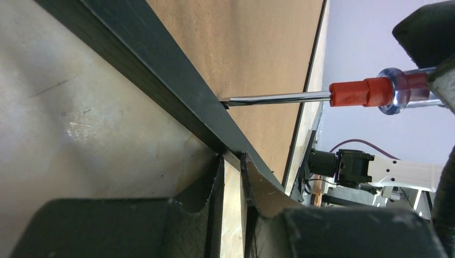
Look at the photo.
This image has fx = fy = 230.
The screwdriver at (371,93) sideways from the fingers: how far (inches)?
2.6 inches right.

